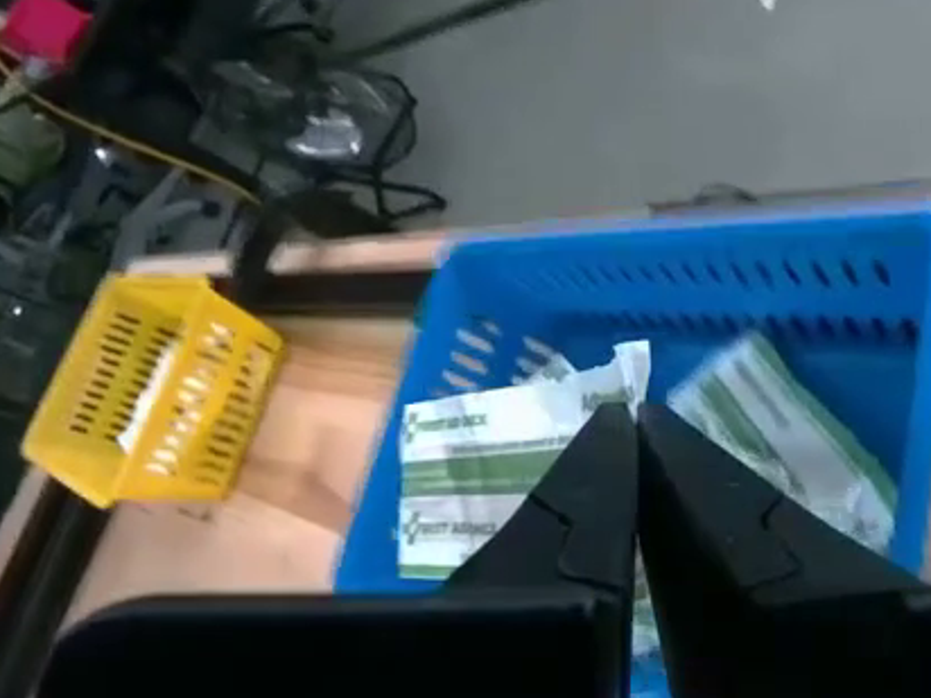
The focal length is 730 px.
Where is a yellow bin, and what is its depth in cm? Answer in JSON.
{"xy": [159, 319], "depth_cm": 46.3}
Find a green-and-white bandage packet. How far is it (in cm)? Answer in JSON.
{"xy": [742, 398], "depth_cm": 20.0}
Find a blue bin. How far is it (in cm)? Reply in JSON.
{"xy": [837, 281], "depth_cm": 17.1}
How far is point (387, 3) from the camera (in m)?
2.75
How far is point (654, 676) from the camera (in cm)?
16.0
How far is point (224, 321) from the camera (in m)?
0.37
